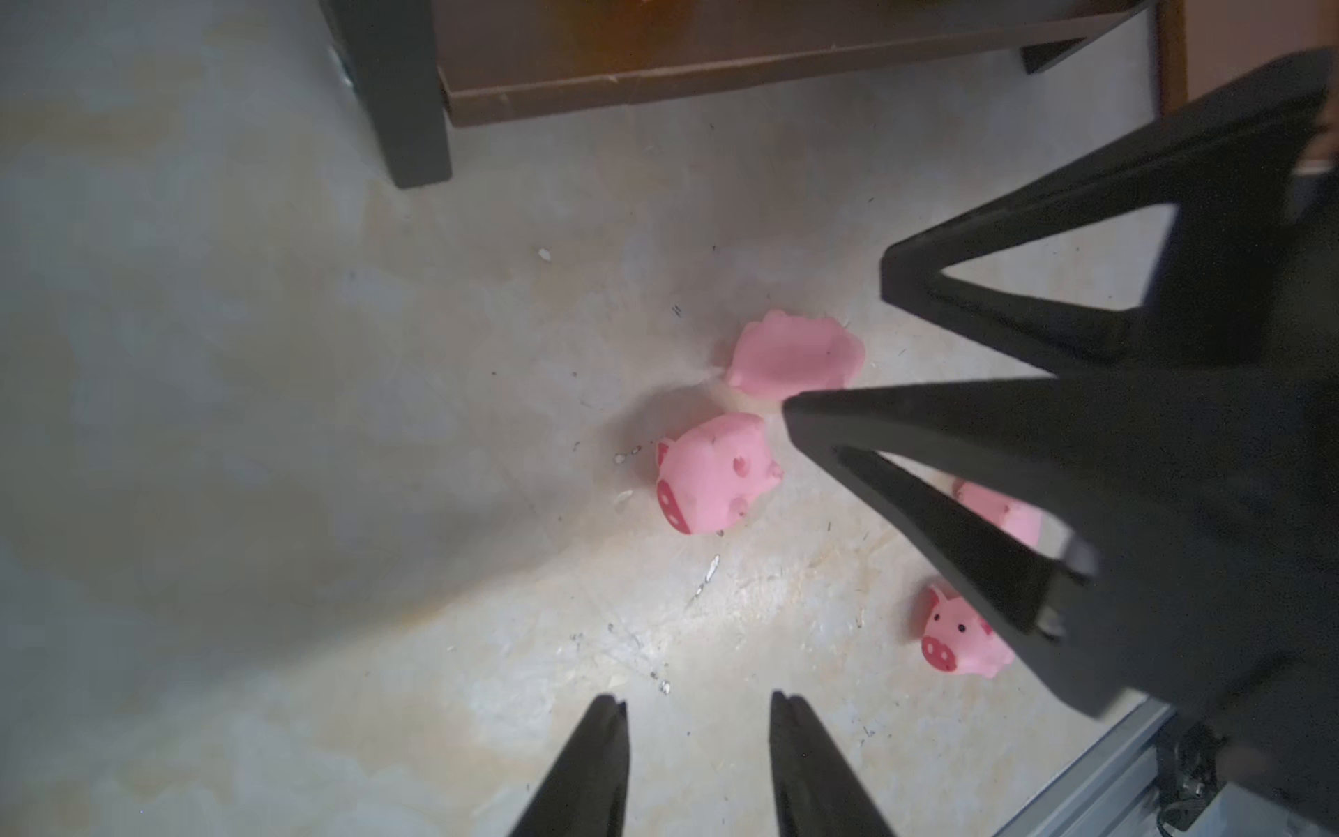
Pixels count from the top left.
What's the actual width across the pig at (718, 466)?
Probably around 39 millimeters.
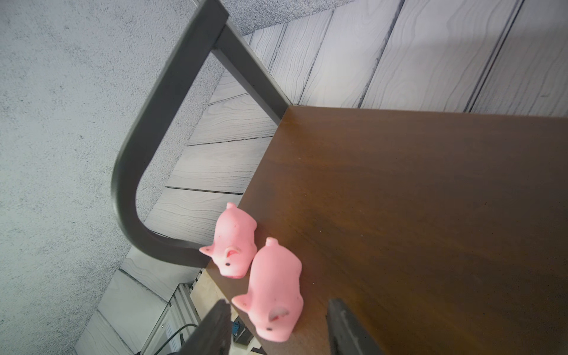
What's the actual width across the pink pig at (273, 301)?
Probably around 34 millimeters.
